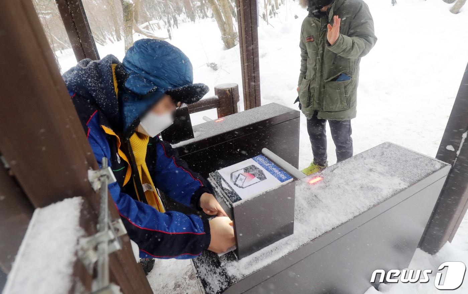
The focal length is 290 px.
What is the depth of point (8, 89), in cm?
39.2
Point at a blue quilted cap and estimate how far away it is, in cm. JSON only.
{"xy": [161, 71], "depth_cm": 93.3}
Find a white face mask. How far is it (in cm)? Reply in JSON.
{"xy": [155, 123], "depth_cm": 102.8}
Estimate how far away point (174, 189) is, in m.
1.174
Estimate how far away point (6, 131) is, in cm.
39.9
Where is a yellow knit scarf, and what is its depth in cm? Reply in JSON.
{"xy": [144, 171], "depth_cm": 110.9}
